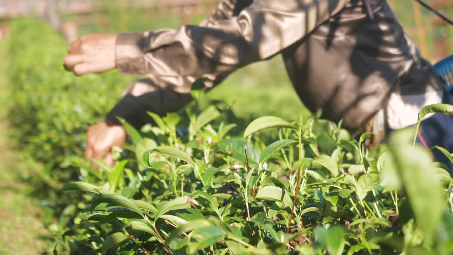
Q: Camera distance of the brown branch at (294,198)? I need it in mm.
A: 908 mm.
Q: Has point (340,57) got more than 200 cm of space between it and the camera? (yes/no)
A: no
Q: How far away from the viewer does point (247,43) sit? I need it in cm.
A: Around 117.5 cm.
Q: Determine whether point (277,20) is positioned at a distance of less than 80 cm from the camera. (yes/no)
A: no
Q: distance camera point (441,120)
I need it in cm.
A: That's 126.0 cm.
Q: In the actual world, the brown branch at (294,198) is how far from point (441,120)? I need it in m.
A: That's roughly 0.500 m.
